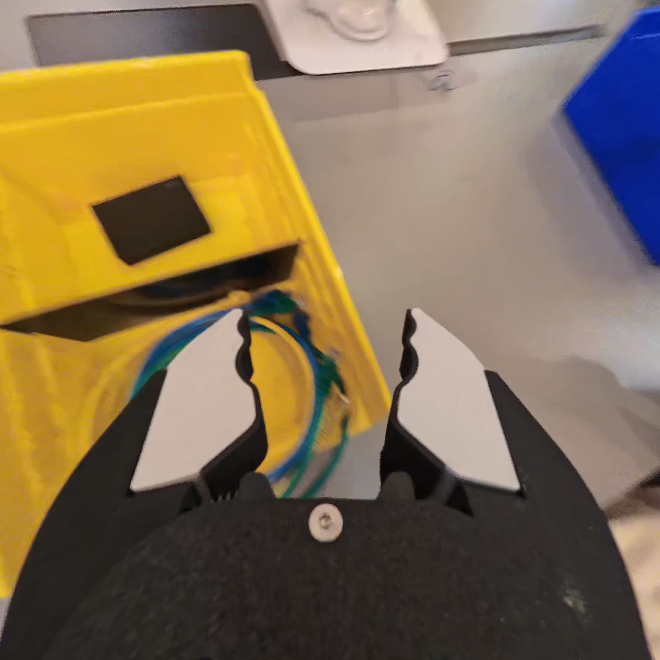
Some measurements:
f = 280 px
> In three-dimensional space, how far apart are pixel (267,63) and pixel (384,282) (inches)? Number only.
12.1
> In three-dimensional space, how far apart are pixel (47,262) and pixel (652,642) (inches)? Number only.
25.5
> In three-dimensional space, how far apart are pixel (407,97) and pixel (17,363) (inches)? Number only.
18.9
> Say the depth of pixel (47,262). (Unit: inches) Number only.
8.8
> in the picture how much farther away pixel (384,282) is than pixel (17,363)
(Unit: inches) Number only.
5.2
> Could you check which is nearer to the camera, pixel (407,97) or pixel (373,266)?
pixel (373,266)
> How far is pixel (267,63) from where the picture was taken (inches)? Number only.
13.3
